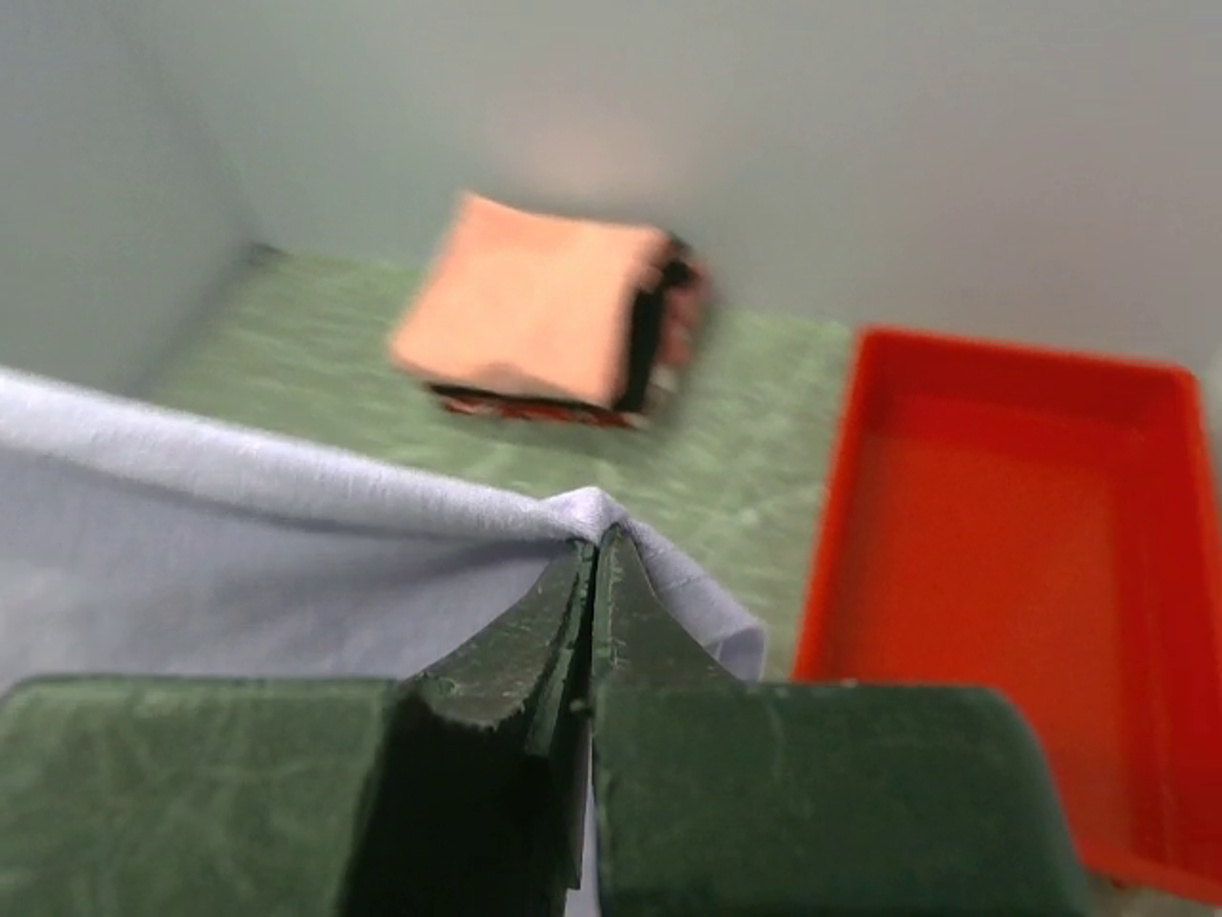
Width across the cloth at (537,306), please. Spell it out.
Eleven inches.
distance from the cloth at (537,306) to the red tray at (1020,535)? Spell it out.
Twenty inches.
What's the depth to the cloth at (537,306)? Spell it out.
Twenty-nine inches.
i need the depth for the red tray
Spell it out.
Twenty-six inches.
